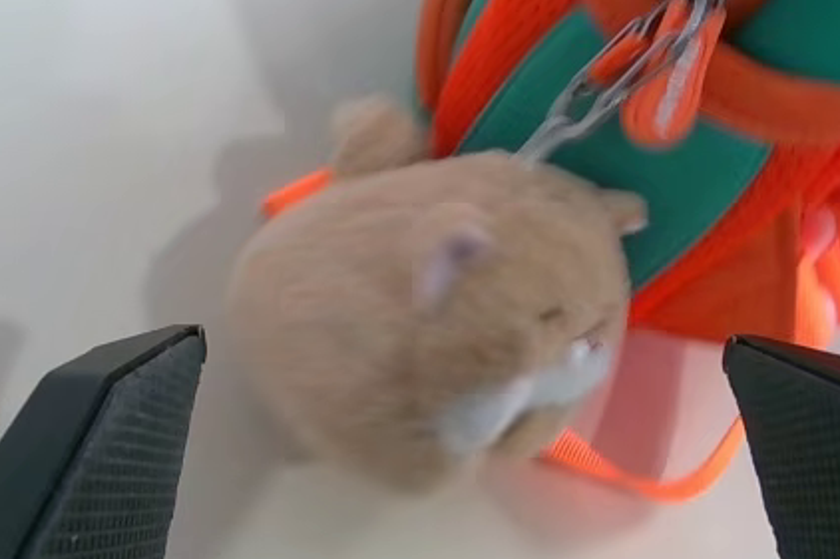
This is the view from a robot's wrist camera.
Does the plush keychain at pixel (426,313) measure less than 2 inches from side to side? Reply YES or NO.
NO.
From the camera, how far is the plush keychain at pixel (426,313)? Roughly is fine. Reply in plain English.
Close to 5 inches.
